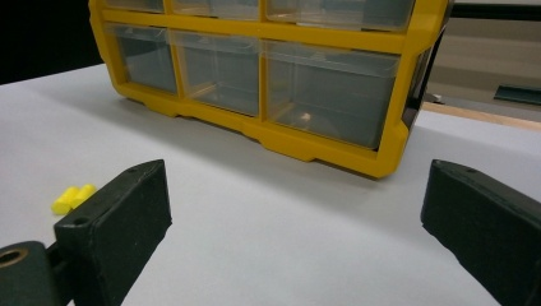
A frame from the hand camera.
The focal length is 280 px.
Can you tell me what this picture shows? A yellow-framed organizer with clear drawers stands on a white table, with small yellow pieces lying nearby and black gripper fingers at the edges of the view.
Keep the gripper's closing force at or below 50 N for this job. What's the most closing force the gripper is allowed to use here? 50 N
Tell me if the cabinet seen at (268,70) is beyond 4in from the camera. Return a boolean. True
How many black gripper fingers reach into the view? There are two black gripper fingers.
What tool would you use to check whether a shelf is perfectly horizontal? A spirit level
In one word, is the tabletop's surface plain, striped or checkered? Plain
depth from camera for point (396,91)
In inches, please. 7.9in
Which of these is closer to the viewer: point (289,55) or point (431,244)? Point (431,244)
